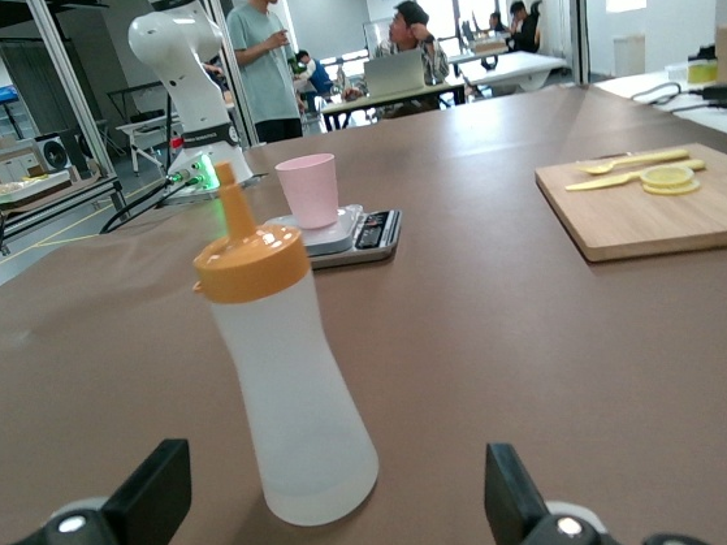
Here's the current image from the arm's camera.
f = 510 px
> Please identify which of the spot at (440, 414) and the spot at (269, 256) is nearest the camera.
Of the spot at (440, 414) and the spot at (269, 256), the one in front from the camera's view is the spot at (269, 256).
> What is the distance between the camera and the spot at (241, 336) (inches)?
Measured from the camera, the spot at (241, 336) is 9.5 in away.
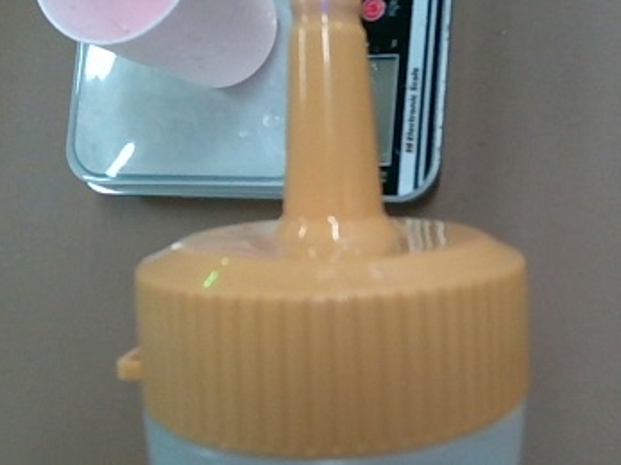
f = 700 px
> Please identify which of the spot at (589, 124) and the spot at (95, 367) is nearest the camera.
Of the spot at (589, 124) and the spot at (95, 367), the one in front from the camera's view is the spot at (589, 124).
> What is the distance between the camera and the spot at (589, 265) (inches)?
Measured from the camera, the spot at (589, 265) is 12.1 in away.
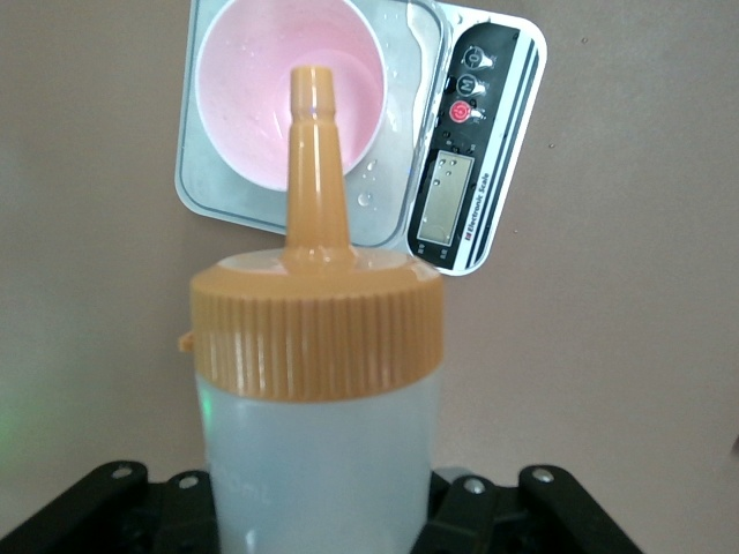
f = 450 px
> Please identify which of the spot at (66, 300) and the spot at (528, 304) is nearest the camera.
Of the spot at (66, 300) and the spot at (528, 304), the one in front from the camera's view is the spot at (528, 304).
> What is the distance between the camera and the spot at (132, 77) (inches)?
Measured from the camera, the spot at (132, 77) is 11.9 in away.
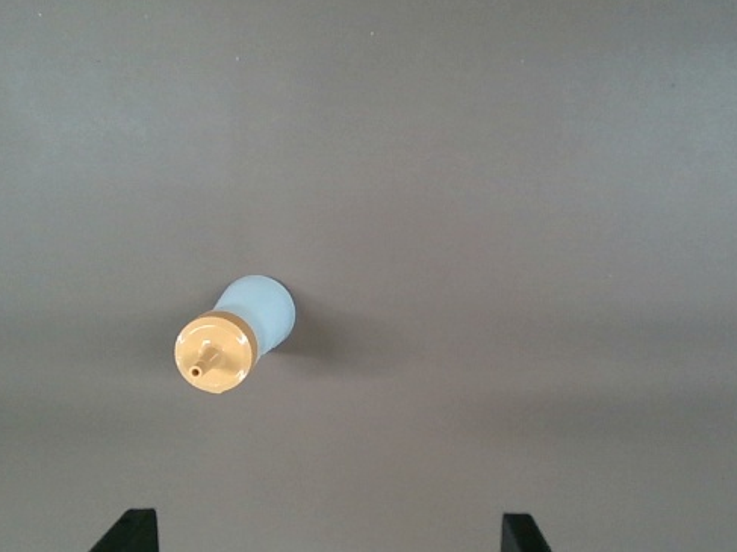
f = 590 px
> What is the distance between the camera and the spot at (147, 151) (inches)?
Measured from the camera, the spot at (147, 151) is 21.1 in away.
